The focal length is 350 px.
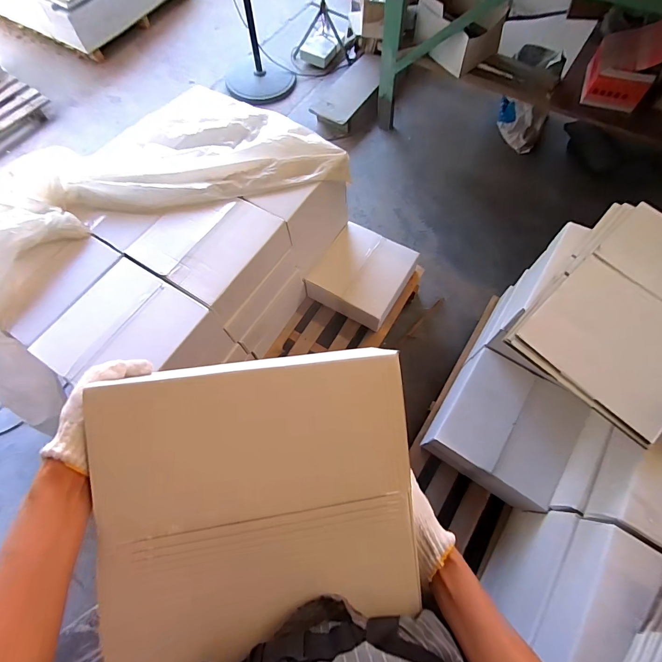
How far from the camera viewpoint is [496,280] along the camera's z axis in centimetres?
148.8

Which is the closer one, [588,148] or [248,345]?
[248,345]

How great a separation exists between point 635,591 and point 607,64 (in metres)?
1.641

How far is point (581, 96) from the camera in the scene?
136.6 centimetres

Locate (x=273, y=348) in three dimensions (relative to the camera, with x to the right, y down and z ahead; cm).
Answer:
(-21.3, 6.5, 130.0)

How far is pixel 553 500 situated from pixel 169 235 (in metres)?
1.207

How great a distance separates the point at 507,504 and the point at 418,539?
2.731ft

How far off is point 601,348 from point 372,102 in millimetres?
1553

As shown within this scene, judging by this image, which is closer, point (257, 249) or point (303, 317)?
point (257, 249)

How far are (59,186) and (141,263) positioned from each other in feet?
1.056

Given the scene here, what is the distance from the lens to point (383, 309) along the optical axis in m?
1.256

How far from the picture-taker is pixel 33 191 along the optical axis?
93.5 cm

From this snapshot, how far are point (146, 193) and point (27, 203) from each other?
0.961 feet

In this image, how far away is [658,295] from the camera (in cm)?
82.0

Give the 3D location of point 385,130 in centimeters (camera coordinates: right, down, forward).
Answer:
(27.8, -101.8, 176.7)

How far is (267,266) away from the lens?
1026 mm

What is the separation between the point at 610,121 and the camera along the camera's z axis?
1323mm

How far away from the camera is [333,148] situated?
1.069 m

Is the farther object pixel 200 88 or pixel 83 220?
pixel 200 88

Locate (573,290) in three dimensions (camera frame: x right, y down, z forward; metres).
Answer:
(0.558, -0.093, 0.803)

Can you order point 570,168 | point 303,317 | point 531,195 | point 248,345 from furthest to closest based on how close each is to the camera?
point 531,195
point 570,168
point 303,317
point 248,345

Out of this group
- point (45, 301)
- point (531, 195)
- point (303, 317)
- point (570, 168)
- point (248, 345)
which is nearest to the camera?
point (45, 301)

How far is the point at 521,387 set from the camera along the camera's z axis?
0.954 meters
